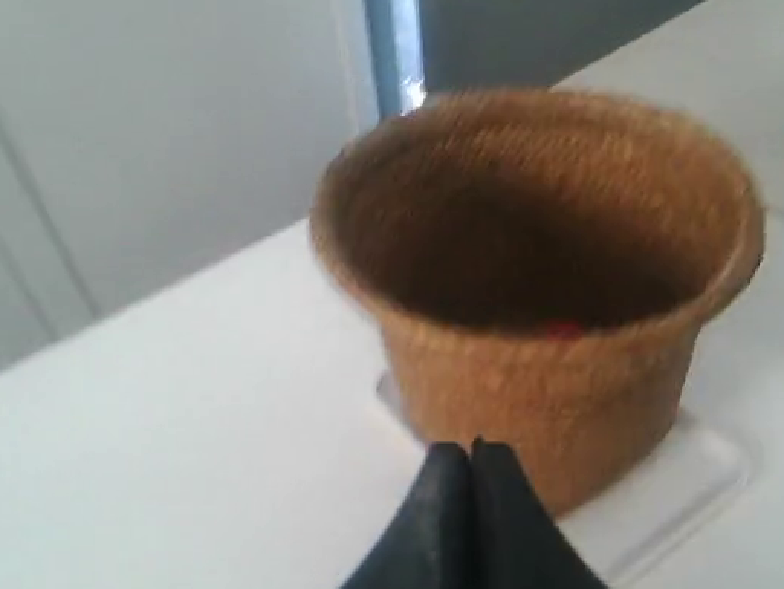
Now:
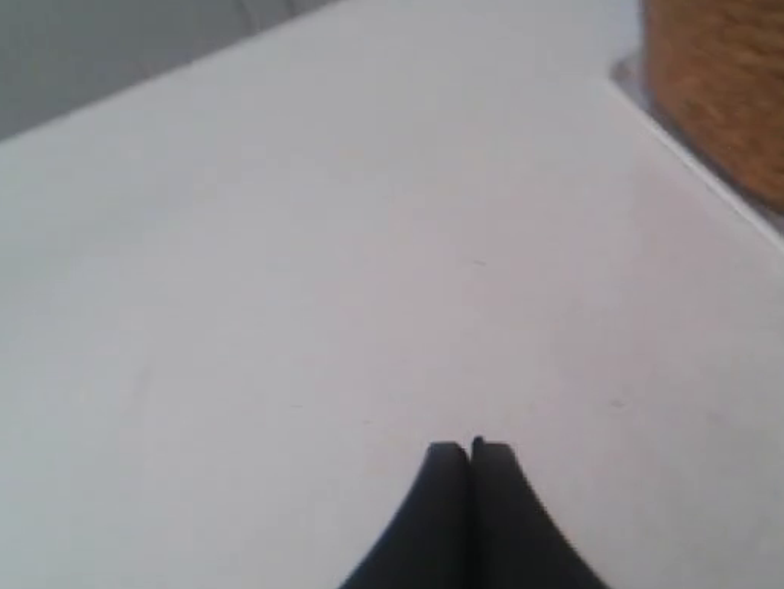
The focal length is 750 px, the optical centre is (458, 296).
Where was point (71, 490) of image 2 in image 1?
out of view
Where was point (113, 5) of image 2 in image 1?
out of view
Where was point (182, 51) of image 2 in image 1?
out of view
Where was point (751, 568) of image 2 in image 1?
out of view
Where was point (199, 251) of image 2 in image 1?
out of view
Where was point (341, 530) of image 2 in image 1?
out of view
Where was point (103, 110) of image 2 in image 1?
out of view
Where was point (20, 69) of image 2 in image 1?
out of view
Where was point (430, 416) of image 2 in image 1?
out of view
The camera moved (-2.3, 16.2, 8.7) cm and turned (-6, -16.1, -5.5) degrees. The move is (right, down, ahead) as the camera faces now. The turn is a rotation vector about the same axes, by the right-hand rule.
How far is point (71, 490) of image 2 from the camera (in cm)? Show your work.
Match in image 1: out of view, so can't triangulate
Estimated depth ≈ 38.6 cm
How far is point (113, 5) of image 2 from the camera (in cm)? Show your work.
Match in image 1: out of view, so can't triangulate
Estimated depth ≈ 64.9 cm
